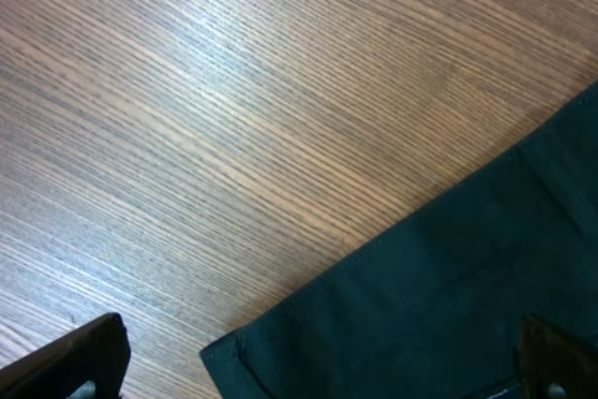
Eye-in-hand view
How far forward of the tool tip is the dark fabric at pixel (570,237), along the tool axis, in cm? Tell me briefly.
About 8.8 cm.
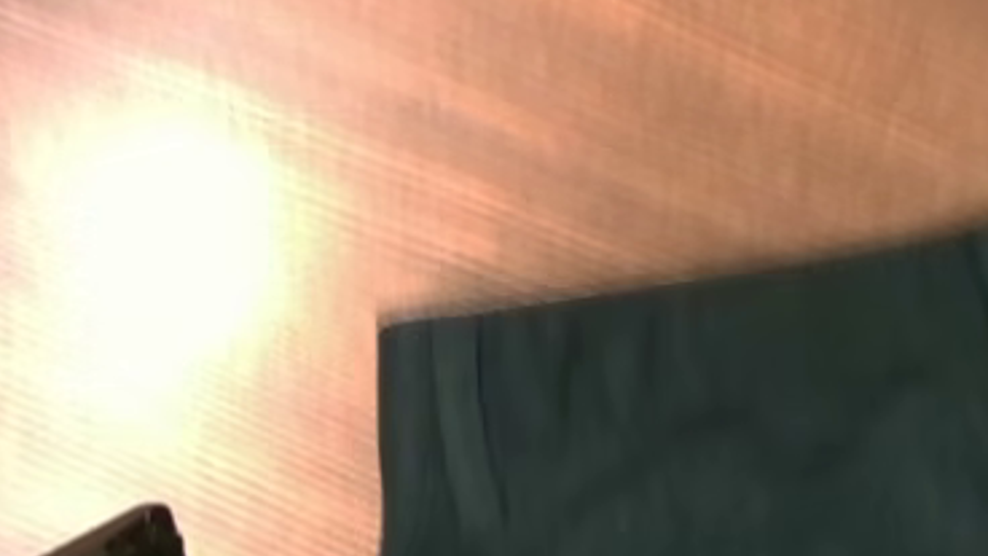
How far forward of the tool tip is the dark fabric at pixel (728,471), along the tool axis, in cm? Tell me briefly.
About 11.7 cm.
